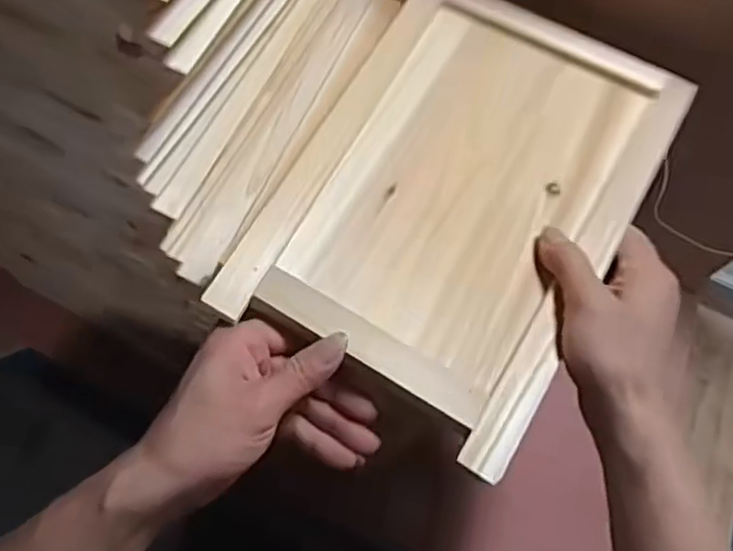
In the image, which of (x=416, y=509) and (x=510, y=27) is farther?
(x=416, y=509)

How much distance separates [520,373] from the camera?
42.7 centimetres

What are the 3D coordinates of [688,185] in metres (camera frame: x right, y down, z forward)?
(0.340, -0.100, 0.759)

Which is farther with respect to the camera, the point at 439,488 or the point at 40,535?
the point at 439,488

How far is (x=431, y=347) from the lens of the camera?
43.4cm

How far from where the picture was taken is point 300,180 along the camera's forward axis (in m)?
0.467

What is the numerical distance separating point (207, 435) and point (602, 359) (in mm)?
235

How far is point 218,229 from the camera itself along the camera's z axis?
472mm

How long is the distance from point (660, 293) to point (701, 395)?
0.475 meters

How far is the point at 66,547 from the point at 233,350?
0.144 m

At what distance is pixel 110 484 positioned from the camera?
0.371 metres

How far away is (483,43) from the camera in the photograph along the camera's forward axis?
1.892 feet

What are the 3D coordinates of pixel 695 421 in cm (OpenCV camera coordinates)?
(36.9, 16.2, 83.3)

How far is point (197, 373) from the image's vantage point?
39.0 cm

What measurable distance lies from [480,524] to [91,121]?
610mm

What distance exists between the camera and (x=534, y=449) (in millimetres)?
771

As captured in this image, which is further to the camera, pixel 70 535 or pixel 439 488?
pixel 439 488

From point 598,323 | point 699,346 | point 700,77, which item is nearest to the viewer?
point 598,323

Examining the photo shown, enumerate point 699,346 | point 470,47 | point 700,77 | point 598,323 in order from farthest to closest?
point 699,346 → point 700,77 → point 470,47 → point 598,323

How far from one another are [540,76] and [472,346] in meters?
0.263

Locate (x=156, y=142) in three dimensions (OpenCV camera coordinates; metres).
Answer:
(-0.115, -0.073, 0.345)

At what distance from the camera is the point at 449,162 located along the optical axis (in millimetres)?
511

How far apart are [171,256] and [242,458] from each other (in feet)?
0.475
